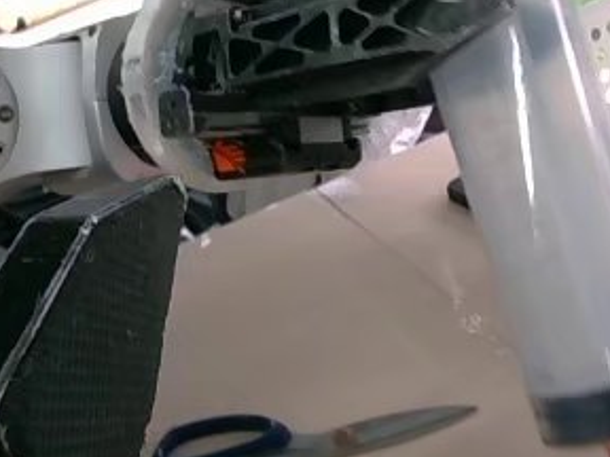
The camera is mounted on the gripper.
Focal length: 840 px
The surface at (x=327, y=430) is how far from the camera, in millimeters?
The surface at (x=327, y=430) sits about 443 mm away.
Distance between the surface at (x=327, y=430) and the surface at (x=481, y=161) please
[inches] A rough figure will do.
It's about 11 in.
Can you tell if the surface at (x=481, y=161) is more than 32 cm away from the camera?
no
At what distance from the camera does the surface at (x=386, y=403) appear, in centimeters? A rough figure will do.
Depth: 45 cm.
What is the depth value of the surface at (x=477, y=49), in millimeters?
181 mm.
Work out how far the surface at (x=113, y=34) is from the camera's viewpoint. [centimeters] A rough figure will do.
That's 27 cm.
